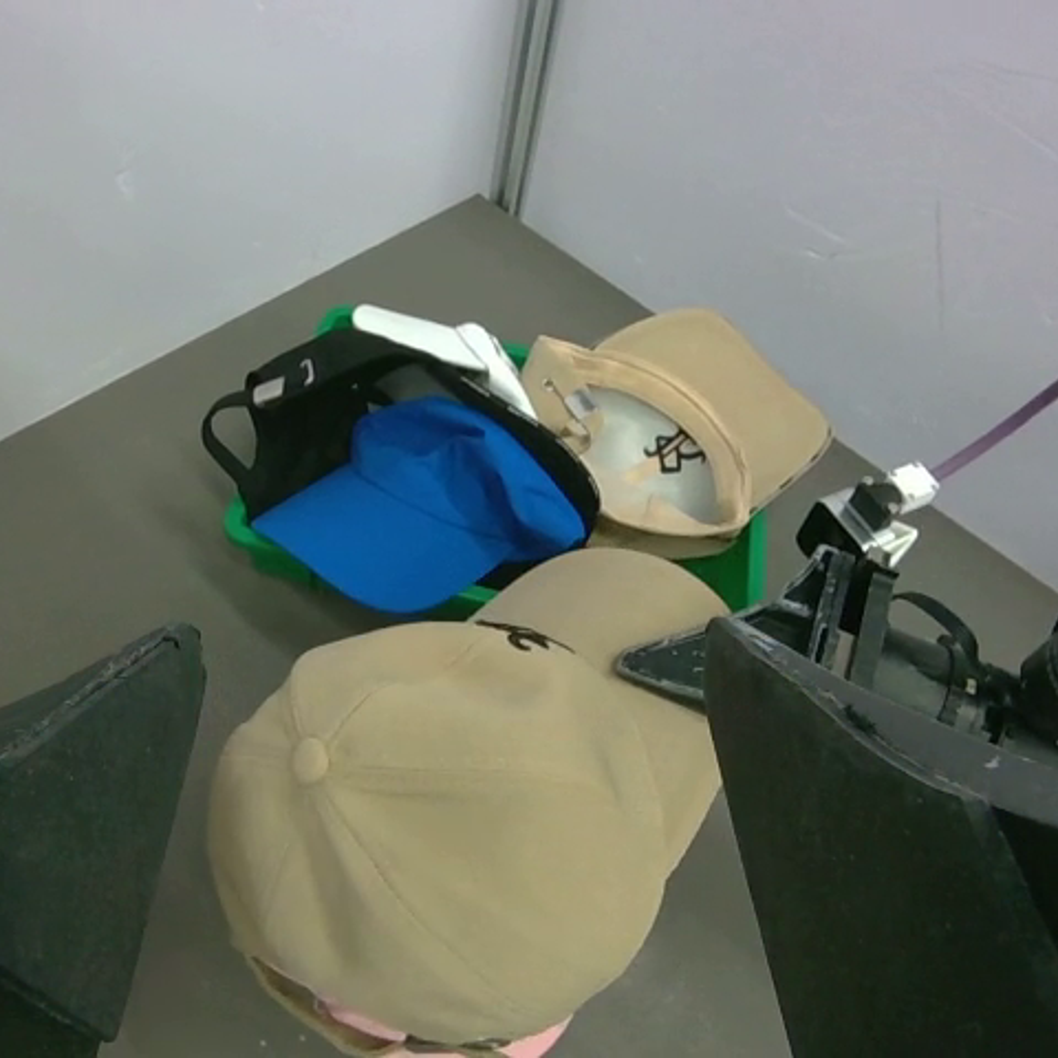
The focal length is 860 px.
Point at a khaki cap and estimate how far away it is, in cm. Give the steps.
Pixel: (459, 814)
Edges: (423, 625), (570, 1015)
Size in pixels = sqrt((570 - 423)^2 + (1015 - 625)^2) = 417 px
Actual size ≈ 15.5 cm
Distance from the camera = focal length * actual size / size in pixels = 860 * 15.5 / 417 = 32.0 cm
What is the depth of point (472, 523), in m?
0.580
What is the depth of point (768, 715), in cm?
11.7
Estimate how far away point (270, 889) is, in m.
0.308
